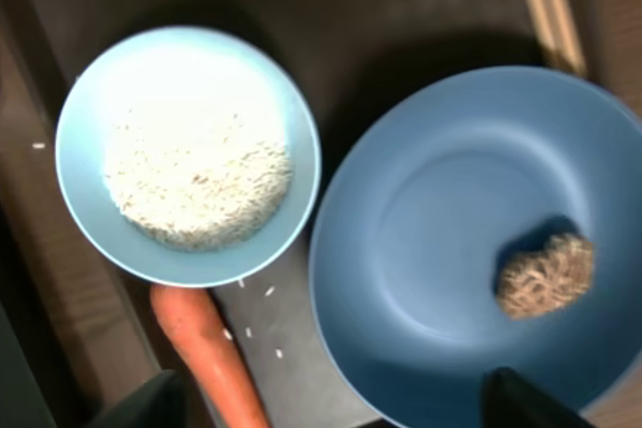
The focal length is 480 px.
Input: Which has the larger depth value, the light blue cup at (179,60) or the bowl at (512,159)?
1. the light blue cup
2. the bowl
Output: 2. the bowl
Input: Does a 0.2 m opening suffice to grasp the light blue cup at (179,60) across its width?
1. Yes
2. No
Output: 1. Yes
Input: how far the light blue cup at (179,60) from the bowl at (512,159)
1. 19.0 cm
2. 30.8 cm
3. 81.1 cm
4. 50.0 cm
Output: 1. 19.0 cm
